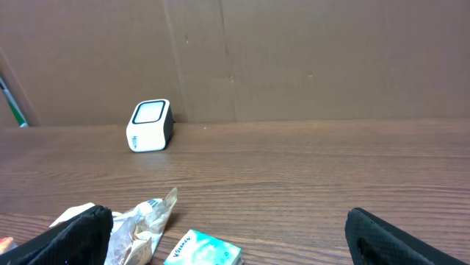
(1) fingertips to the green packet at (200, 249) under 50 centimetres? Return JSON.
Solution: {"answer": true}
